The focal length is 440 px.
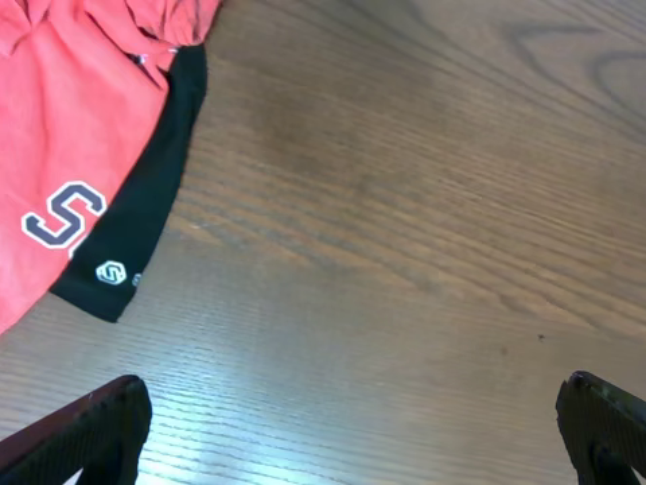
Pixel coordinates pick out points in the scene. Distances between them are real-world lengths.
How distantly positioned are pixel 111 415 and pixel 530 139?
1.329 feet

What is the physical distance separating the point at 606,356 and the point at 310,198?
0.32 m

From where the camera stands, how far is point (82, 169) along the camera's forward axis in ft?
1.05

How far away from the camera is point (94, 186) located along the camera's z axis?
0.32 metres

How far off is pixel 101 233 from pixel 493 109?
0.34 metres

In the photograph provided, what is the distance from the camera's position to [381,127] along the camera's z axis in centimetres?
36.9

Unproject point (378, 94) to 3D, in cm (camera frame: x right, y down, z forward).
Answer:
(4.8, -12.6, 37.0)

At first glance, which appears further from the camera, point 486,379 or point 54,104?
point 486,379

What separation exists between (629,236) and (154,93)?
43.9 centimetres

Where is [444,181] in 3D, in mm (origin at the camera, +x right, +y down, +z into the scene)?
(107, -54, 376)

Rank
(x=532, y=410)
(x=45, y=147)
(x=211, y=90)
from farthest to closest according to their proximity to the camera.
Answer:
(x=532, y=410), (x=211, y=90), (x=45, y=147)

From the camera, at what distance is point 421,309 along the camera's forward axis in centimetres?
36.7

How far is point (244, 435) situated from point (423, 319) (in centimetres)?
17.0

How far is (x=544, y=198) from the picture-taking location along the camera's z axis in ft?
1.28

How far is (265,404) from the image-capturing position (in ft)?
1.13

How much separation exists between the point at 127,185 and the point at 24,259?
0.08m

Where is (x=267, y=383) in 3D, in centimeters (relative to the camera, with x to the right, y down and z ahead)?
(-4.3, 11.0, 34.6)

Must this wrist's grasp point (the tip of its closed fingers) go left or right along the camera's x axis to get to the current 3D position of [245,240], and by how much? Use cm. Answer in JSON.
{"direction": "left", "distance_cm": 6.6}

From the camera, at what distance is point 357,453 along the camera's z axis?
354mm

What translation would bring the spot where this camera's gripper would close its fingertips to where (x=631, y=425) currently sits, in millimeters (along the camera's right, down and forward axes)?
(45, -3, -27)

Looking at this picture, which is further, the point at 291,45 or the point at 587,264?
the point at 587,264

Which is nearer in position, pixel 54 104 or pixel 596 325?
pixel 54 104

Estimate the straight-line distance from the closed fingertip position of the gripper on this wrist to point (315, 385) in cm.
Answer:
26.9

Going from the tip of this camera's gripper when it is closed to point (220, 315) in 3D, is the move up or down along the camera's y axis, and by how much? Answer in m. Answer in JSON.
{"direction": "down", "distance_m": 0.023}

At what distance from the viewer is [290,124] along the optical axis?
1.175 ft

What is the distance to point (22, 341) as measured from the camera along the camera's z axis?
322 millimetres

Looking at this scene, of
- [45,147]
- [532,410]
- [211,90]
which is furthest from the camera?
[532,410]
